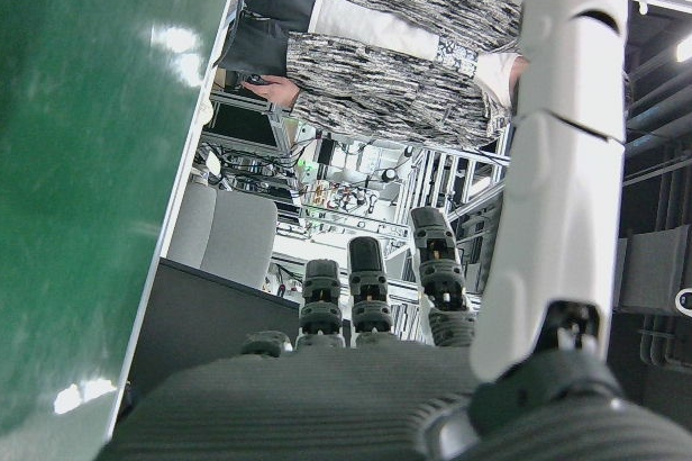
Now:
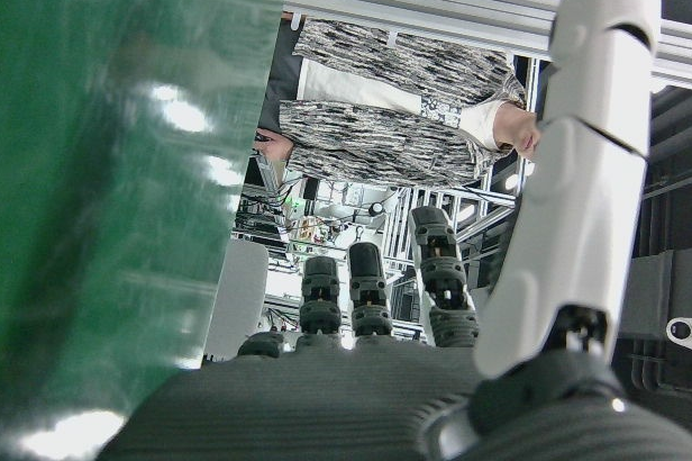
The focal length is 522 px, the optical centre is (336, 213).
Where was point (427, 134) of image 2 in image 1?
[440, 83]
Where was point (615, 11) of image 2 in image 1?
moved
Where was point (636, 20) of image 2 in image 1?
moved
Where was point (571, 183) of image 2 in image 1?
moved
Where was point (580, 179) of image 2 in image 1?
moved
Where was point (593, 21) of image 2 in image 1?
moved
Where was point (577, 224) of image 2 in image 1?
moved
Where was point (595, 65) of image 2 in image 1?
moved
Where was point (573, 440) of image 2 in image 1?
on the gripper
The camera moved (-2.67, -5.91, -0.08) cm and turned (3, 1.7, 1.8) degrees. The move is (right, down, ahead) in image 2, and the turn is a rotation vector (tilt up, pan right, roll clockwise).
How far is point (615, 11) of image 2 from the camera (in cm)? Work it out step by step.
Match in image 1: it moved, so can't triangulate
Depth ≈ 7.8 cm
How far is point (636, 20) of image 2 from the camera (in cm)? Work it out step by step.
Match in image 1: it moved, so can't triangulate
Depth ≈ 7.7 cm
